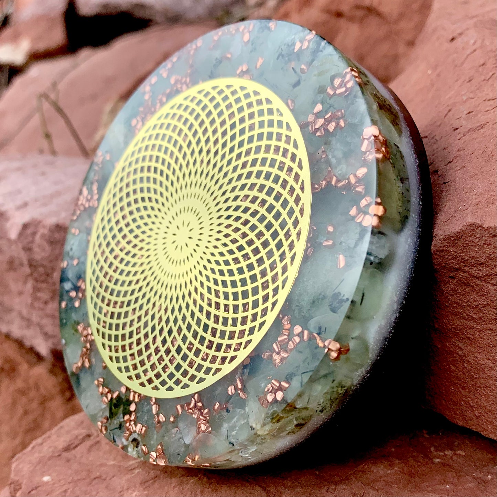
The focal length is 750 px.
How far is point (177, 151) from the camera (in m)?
0.167
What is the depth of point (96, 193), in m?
0.184
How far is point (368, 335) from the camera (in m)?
0.128
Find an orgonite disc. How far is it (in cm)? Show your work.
Position in the image: (239, 247)
Opposite edges: (152, 462), (319, 39)
Size in pixels = √((319 − 152)² + (462 − 39)²) = 455 px
Actual size ≈ 8.8 cm
Distance from the camera = focal length × actual size / size in pixels = 750 × 8.8 / 455 = 14.5 cm
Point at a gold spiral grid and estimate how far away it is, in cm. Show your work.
Position in the image: (198, 237)
Opposite edges: (143, 391), (253, 83)
Size in pixels = √((253 − 143)² + (391 − 83)²) = 327 px
Actual size ≈ 6.7 cm
Distance from the camera = focal length × actual size / size in pixels = 750 × 6.7 / 327 = 15.4 cm
